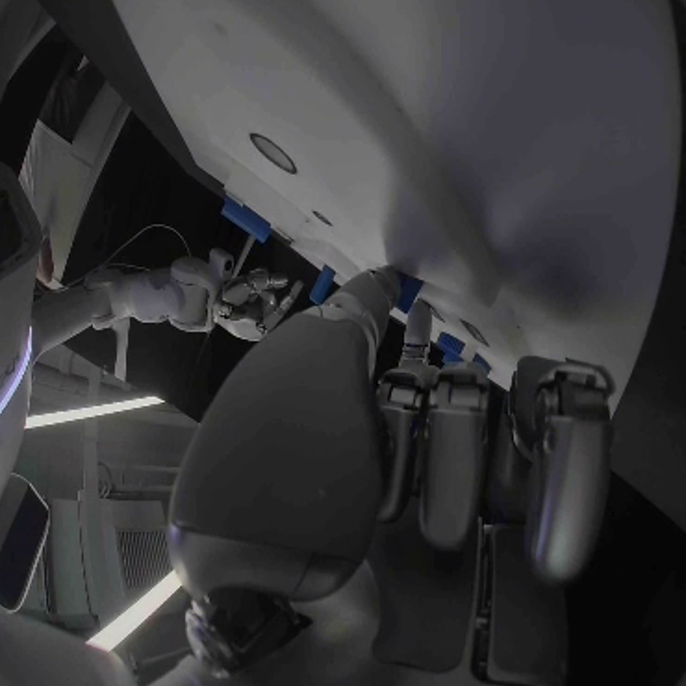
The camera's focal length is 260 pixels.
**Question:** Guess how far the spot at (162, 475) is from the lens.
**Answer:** About 1739 mm

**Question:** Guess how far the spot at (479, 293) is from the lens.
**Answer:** About 78 mm

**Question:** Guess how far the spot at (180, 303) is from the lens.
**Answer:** About 385 mm

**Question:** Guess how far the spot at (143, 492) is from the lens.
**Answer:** About 1526 mm

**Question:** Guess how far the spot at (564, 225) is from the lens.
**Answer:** About 37 mm

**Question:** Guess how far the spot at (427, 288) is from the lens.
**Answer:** About 130 mm

